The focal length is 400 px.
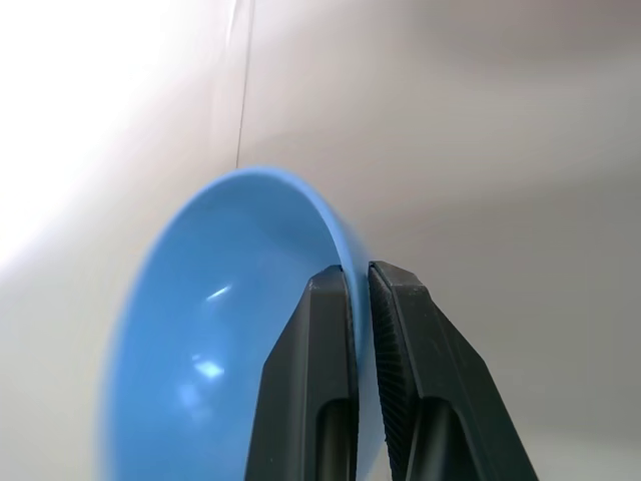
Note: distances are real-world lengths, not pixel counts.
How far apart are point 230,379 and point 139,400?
39mm

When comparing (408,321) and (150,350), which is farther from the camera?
(150,350)

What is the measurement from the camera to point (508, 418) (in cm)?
6.0

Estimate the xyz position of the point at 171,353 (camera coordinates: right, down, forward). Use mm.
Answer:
(-67, 50, 177)

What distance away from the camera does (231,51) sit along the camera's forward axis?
251 mm

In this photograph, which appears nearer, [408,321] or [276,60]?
[408,321]

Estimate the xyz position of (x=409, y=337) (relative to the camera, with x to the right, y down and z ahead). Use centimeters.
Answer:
(1.5, 1.6, 6.8)

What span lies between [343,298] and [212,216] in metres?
0.105

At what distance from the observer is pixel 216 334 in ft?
0.592

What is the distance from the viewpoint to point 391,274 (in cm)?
8.5

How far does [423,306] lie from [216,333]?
129mm

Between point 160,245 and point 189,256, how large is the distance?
13 mm

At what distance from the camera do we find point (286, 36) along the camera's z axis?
0.224 meters

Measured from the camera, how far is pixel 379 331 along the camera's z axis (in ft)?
0.260

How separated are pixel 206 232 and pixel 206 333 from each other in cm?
4.7

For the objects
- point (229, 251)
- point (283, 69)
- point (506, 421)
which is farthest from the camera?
point (283, 69)

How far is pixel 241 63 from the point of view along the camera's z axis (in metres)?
0.244

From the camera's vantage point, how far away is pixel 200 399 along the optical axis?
0.174 metres

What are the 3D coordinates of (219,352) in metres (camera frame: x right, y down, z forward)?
(-0.046, 0.050, 0.179)

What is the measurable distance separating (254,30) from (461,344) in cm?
23.8

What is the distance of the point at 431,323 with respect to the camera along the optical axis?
0.231 feet

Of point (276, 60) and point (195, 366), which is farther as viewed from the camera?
point (276, 60)

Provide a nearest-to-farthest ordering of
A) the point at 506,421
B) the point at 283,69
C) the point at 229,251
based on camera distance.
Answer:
1. the point at 506,421
2. the point at 229,251
3. the point at 283,69
